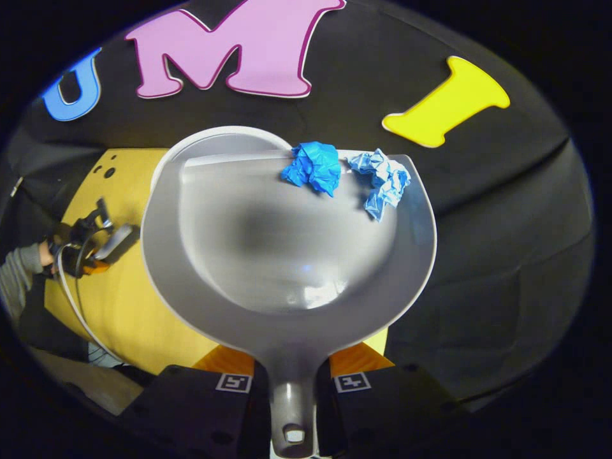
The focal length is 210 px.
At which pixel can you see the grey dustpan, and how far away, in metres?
(261, 255), 0.149 metres

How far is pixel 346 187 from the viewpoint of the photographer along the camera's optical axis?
160mm

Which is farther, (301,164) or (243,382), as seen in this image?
(301,164)

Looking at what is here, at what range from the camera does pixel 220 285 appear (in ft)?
0.45

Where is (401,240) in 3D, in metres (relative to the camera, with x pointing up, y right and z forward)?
(-0.009, 0.075, 0.147)

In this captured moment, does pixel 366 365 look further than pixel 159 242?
No

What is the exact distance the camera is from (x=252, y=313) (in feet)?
0.42

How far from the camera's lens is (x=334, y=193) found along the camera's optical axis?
0.524ft

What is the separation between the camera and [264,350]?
0.09 metres

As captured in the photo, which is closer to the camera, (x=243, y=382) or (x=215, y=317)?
(x=243, y=382)

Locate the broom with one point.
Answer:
(116, 240)

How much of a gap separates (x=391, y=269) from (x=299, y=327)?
80mm

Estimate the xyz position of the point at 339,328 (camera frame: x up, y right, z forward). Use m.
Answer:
(-0.070, 0.022, 0.112)

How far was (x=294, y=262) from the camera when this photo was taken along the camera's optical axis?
149mm

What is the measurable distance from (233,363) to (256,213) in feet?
0.39

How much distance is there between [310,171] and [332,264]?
8.3 centimetres

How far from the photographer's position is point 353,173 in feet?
0.53

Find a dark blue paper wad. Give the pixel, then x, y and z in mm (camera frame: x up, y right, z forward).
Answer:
(316, 167), at (53, 9, 149)

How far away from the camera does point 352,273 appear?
149mm

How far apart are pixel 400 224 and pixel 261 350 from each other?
14.2cm

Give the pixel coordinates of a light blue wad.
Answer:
[384, 180]

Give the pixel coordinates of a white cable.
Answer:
(81, 319)
